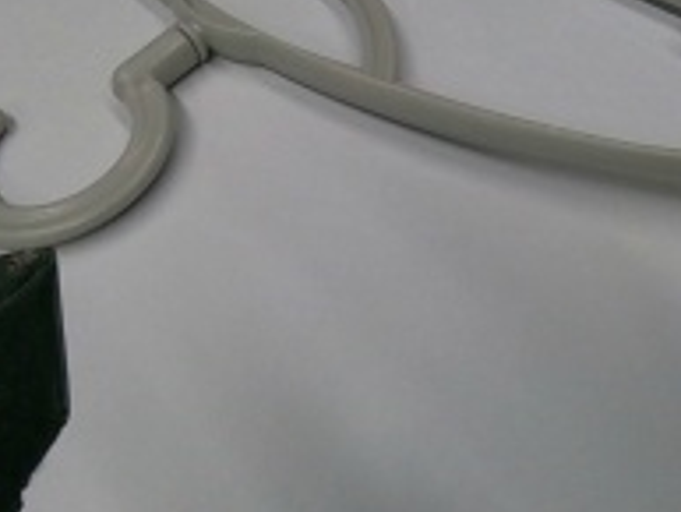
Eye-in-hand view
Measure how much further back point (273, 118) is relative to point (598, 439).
roughly 5.8 cm
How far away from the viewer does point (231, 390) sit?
roughly 17.1 cm
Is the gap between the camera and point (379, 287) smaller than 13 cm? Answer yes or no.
no
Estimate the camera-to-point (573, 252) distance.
roughly 18.1 cm
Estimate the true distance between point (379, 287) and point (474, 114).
roughly 5.4 cm
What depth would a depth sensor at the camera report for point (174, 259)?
roughly 19.1 cm
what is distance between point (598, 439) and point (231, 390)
roughly 7.8 cm
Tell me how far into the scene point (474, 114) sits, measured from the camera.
roughly 19.8 cm
